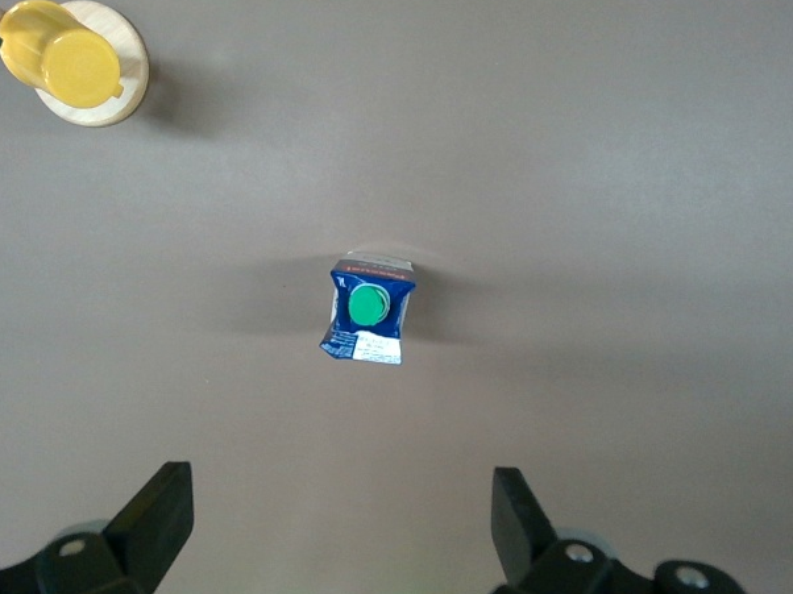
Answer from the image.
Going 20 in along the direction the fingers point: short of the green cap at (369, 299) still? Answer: no
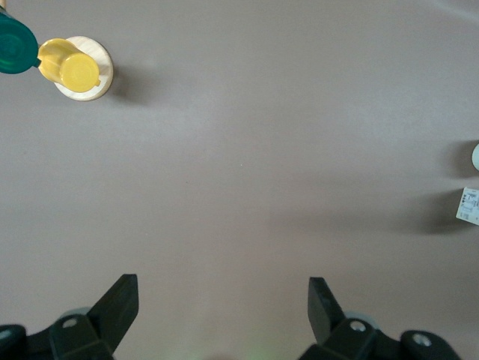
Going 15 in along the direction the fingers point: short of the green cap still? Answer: no
